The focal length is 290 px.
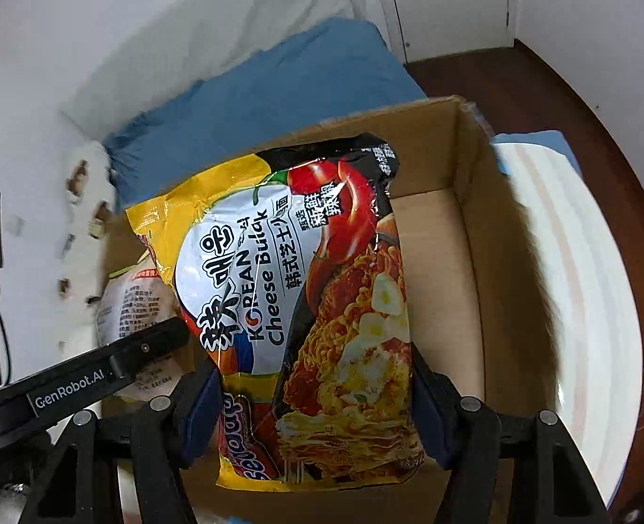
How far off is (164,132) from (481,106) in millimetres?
1409

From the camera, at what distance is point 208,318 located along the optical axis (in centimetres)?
9.2

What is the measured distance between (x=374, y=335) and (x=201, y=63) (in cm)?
133.7

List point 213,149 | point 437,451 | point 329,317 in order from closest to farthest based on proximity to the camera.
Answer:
point 437,451
point 329,317
point 213,149

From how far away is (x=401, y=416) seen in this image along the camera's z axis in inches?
3.48

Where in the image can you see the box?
(476,233)

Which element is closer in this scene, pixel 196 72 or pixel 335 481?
pixel 335 481

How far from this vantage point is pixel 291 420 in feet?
0.300

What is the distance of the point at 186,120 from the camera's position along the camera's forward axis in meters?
0.927

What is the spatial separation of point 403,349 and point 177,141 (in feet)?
3.599

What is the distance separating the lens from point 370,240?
0.087 m

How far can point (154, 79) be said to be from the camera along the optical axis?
0.933 metres

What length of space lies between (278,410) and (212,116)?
1043 millimetres

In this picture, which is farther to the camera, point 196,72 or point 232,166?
point 196,72

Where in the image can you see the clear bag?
(133, 308)

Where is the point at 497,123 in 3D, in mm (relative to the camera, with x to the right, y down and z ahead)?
(805, -632, 1031)

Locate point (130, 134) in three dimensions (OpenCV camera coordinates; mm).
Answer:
(-872, -593, 1021)

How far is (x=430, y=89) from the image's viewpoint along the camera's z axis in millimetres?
1187

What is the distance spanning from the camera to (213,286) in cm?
9.2
